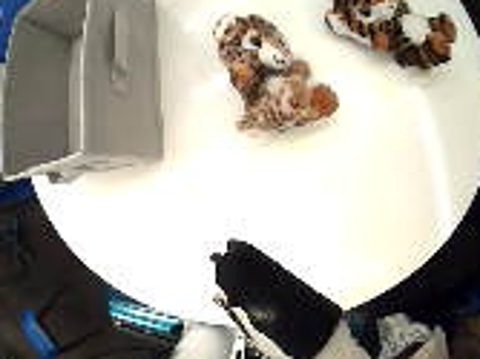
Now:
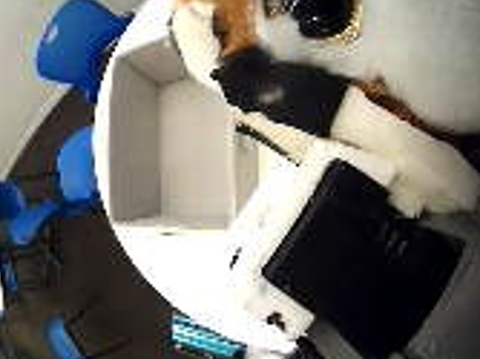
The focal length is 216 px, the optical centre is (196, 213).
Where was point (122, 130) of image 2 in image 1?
[20, 84]
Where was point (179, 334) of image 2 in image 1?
[115, 310]
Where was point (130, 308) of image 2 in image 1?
[98, 294]
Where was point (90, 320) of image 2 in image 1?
[61, 310]
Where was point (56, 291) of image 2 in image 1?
[27, 284]
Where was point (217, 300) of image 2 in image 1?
[134, 264]
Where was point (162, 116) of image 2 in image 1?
[72, 69]
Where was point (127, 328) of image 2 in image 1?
[98, 315]
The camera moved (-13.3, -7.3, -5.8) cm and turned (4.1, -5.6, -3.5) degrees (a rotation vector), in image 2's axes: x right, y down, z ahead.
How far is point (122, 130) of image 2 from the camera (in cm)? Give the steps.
Match in image 1: (20, 84)
Lens distortion: too large to triangulate
Depth by eye ≈ 38.8 cm
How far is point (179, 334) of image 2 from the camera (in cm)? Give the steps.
Match in image 1: (115, 310)
Lens distortion: too large to triangulate
Depth by eye ≈ 59.0 cm
